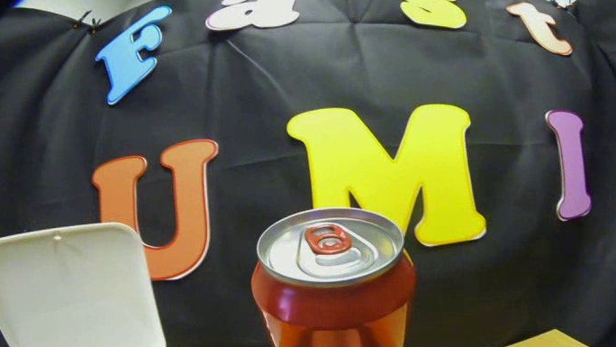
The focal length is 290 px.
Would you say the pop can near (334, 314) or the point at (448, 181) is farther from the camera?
My answer is the point at (448, 181).
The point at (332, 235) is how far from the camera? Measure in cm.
Close to 9.1 cm.
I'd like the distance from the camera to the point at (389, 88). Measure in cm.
The depth is 52.1 cm.
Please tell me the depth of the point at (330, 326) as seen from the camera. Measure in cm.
Around 7.1 cm.
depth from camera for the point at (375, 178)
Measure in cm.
Depth: 47.0 cm.
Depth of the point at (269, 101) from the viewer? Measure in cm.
Looks like 53.2 cm.
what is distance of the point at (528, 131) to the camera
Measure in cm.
47.8 cm, roughly.
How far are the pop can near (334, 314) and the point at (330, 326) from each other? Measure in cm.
approx 0.5 cm
